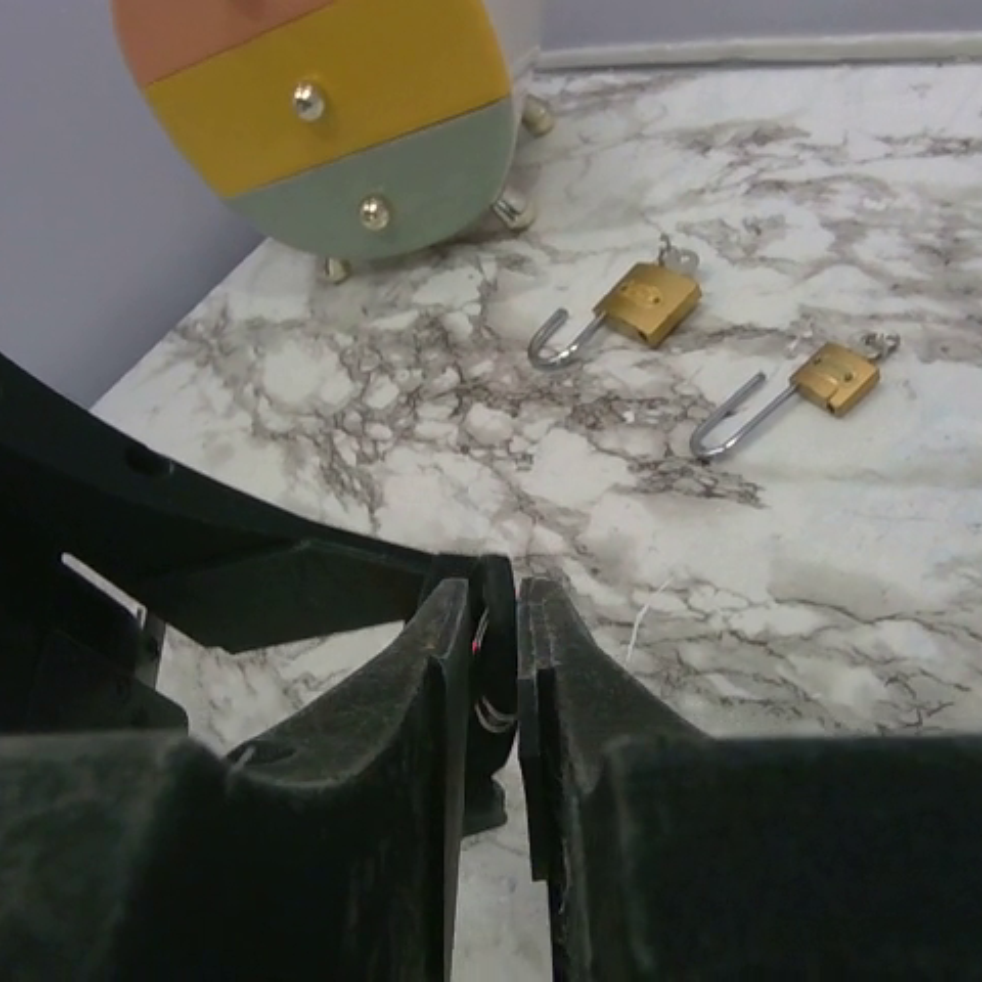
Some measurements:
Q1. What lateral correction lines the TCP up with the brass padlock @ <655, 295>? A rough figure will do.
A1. right: 3 inches

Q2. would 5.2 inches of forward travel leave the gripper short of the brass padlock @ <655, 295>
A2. yes

